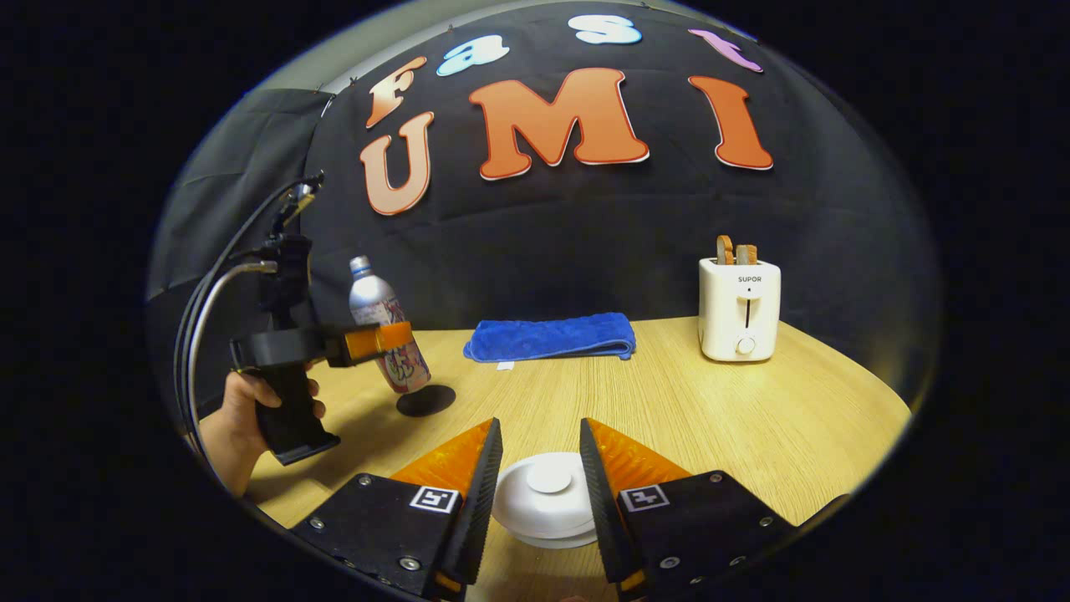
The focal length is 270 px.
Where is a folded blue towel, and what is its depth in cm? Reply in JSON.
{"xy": [552, 337], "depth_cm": 52.5}
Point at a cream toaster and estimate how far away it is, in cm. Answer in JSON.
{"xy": [740, 310], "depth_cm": 29.4}
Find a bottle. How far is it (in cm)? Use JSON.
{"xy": [376, 306], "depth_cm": 26.2}
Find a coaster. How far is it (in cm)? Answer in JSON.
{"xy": [426, 400], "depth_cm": 37.0}
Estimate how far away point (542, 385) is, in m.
0.39
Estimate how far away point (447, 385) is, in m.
0.41
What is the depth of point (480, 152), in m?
0.50
